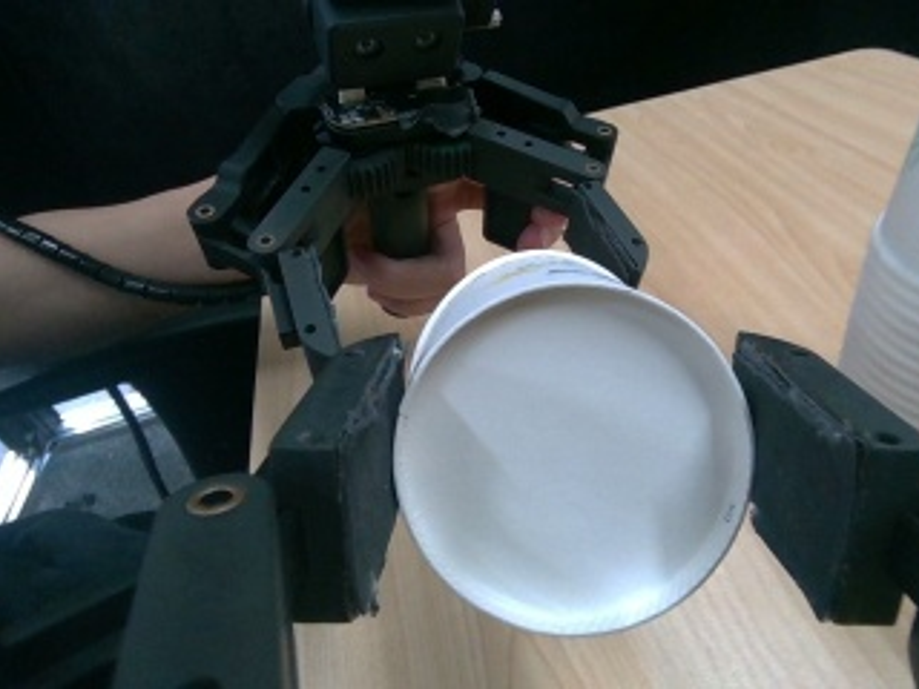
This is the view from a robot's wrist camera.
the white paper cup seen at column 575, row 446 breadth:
2.0 in
